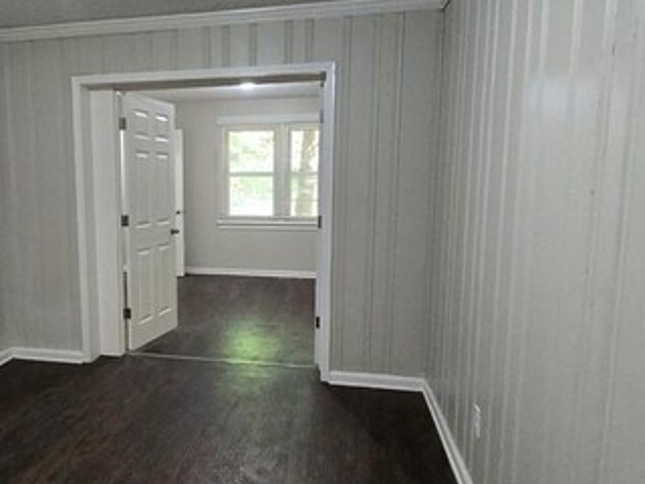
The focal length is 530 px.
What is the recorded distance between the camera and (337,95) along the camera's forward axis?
3357 mm

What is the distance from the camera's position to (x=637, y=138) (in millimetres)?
1186

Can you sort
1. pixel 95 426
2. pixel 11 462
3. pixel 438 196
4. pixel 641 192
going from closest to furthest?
pixel 641 192 → pixel 11 462 → pixel 95 426 → pixel 438 196

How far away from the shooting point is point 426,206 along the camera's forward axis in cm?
342

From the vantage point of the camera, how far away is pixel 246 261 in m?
7.29

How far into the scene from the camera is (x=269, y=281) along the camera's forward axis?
696cm

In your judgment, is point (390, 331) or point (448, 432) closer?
point (448, 432)

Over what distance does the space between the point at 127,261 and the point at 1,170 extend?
1.11 meters

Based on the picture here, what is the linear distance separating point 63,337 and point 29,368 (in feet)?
1.02

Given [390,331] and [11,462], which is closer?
[11,462]

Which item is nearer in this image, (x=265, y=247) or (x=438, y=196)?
(x=438, y=196)

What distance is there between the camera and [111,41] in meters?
3.36

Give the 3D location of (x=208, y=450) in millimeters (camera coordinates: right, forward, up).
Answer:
(-578, 2561, -1032)

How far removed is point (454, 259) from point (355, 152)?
38.9 inches

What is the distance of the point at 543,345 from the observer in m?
1.62

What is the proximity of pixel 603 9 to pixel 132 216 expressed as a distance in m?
3.24

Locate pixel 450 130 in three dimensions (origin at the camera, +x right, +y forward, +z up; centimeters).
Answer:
(63, 304, 59)

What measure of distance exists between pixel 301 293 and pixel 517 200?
4622 millimetres

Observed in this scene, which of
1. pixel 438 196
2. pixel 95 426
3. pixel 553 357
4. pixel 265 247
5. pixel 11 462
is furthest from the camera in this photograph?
pixel 265 247

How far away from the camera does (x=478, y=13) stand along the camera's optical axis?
245 centimetres

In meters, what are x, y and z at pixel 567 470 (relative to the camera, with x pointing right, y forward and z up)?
(0.57, 1.44, -0.56)

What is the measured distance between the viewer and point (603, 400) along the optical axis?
128 centimetres

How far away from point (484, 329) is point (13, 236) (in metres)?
3.11
